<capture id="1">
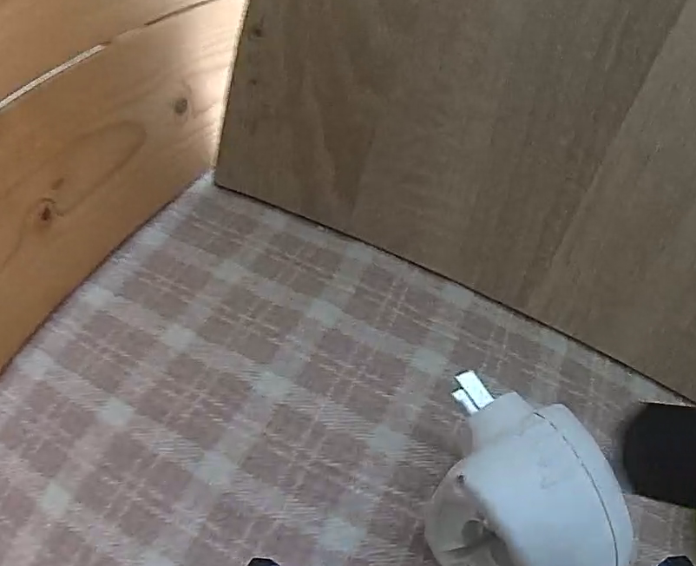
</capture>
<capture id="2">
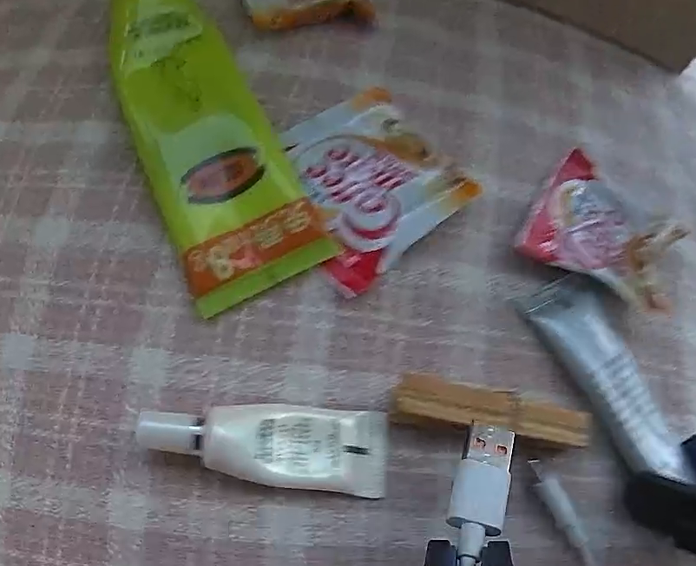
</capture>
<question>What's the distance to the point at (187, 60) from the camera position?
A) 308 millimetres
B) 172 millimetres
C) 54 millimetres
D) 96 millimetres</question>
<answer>B) 172 millimetres</answer>
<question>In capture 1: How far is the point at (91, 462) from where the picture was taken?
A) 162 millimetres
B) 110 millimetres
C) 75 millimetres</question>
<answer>A) 162 millimetres</answer>
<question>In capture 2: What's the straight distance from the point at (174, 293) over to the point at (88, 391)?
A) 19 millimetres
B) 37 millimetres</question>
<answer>B) 37 millimetres</answer>
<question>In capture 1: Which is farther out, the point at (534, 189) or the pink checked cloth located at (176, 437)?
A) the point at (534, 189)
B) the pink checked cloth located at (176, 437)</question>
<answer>A) the point at (534, 189)</answer>
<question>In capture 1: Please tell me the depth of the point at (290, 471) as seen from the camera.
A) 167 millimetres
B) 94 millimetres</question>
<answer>A) 167 millimetres</answer>
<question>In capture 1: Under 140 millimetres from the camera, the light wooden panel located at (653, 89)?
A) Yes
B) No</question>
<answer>B) No</answer>
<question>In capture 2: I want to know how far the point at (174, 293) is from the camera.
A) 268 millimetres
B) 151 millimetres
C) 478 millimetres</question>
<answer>B) 151 millimetres</answer>
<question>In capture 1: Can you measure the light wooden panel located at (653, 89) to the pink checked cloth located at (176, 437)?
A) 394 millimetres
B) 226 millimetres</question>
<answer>B) 226 millimetres</answer>
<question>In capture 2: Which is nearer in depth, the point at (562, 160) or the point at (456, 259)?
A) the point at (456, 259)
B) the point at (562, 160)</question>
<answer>A) the point at (456, 259)</answer>
